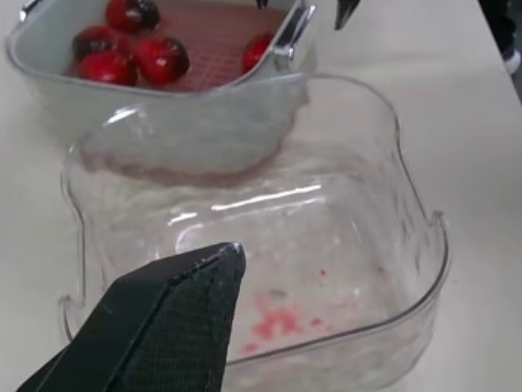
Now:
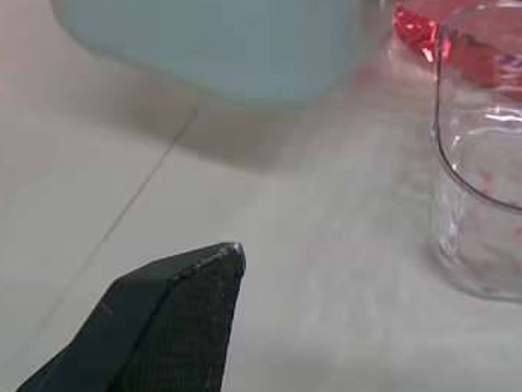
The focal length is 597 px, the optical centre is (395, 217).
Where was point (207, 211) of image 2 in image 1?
out of view
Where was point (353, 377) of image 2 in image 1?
out of view
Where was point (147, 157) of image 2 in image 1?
out of view
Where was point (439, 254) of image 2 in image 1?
out of view
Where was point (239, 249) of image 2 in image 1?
on the gripper
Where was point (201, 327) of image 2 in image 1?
on the gripper
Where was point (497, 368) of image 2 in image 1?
out of view
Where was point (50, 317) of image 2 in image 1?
out of view
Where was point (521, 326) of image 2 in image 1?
out of view
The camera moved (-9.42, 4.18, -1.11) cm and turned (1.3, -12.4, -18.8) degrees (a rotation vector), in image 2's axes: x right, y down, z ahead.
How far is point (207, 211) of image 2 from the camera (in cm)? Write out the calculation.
In image 1: out of view, so can't triangulate
Estimated depth ≈ 31.2 cm
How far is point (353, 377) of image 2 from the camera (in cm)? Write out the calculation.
In image 1: out of view, so can't triangulate
Estimated depth ≈ 25.7 cm
